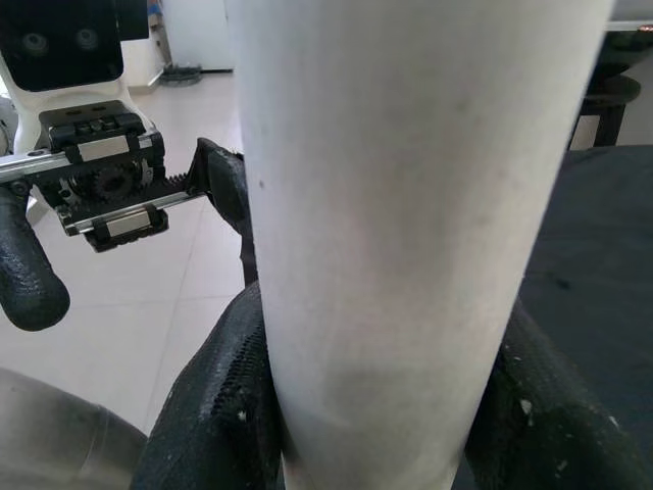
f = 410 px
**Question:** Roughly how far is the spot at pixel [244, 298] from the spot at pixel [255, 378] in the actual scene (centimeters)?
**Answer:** 1.8 centimeters

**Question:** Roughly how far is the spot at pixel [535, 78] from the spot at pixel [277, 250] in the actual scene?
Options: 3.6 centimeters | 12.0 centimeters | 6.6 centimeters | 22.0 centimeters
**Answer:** 3.6 centimeters

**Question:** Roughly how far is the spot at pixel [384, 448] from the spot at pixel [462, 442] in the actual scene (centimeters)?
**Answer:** 1.6 centimeters

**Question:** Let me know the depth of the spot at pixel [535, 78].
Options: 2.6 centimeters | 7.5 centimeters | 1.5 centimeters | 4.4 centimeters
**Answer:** 4.4 centimeters

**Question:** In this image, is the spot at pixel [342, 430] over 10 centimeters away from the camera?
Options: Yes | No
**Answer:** No

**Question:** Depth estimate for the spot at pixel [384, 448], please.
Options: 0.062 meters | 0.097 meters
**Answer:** 0.062 meters

